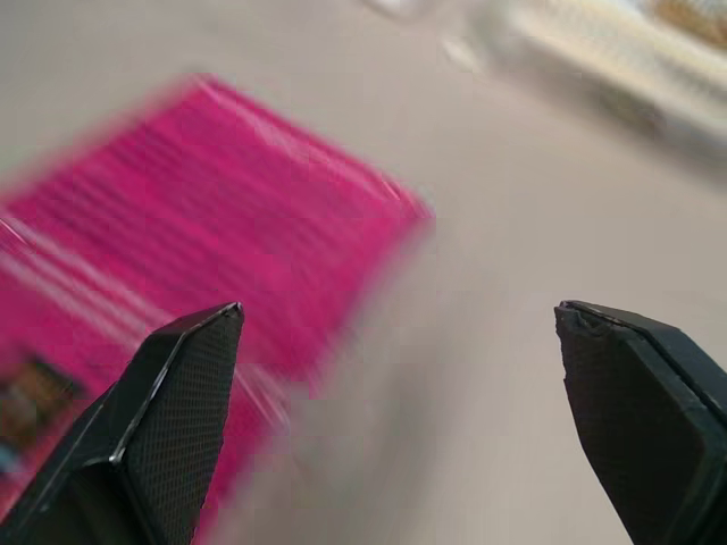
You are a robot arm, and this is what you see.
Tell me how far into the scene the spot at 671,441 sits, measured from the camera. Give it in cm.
6 centimeters
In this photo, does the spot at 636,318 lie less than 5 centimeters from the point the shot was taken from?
no
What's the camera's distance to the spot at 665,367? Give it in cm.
7 centimeters
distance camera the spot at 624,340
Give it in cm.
7 centimeters
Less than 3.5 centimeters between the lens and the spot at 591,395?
no
